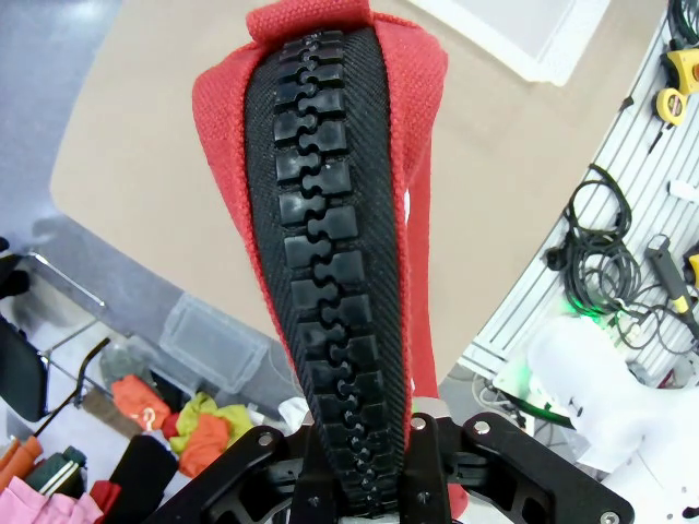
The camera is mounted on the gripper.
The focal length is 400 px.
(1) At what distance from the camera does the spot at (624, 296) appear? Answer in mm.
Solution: about 561 mm
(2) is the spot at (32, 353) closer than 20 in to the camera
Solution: no
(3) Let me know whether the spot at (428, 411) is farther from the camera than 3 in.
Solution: yes
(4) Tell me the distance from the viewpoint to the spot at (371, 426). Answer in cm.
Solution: about 7.6 cm
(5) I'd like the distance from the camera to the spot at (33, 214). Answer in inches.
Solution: about 53.8 in
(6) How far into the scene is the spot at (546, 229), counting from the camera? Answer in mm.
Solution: about 440 mm
